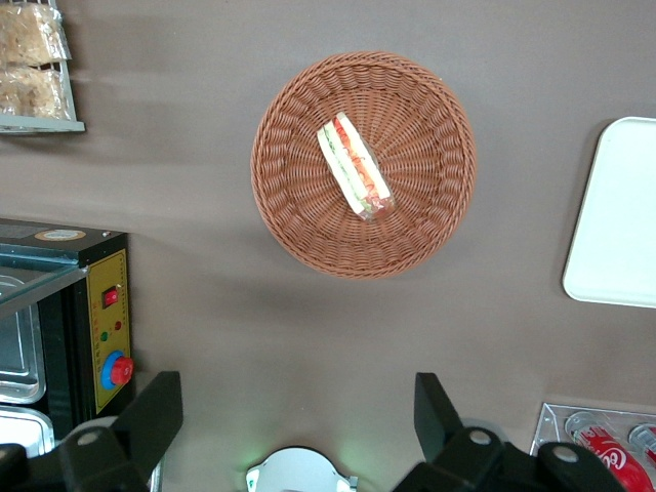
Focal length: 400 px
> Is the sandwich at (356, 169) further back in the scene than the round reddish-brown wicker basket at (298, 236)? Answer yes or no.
No
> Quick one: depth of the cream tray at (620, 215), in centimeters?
56.9 centimeters
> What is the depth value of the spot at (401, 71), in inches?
19.1 inches
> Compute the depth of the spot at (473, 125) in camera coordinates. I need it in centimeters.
55.1 centimeters
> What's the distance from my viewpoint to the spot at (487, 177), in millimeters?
569 millimeters
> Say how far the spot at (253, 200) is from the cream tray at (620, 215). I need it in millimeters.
535 millimeters
